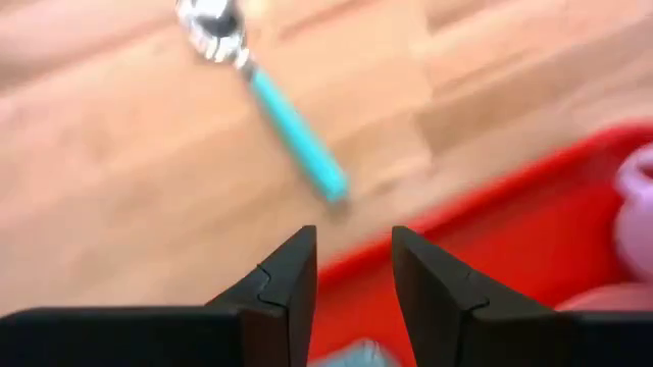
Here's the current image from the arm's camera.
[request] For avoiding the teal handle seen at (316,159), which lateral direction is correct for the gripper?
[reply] right
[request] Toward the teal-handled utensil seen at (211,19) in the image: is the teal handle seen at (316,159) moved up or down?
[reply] up
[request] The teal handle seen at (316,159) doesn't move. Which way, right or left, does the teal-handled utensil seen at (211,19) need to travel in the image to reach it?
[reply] right
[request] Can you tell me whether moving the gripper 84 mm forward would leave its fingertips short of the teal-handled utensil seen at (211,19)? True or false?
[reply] true
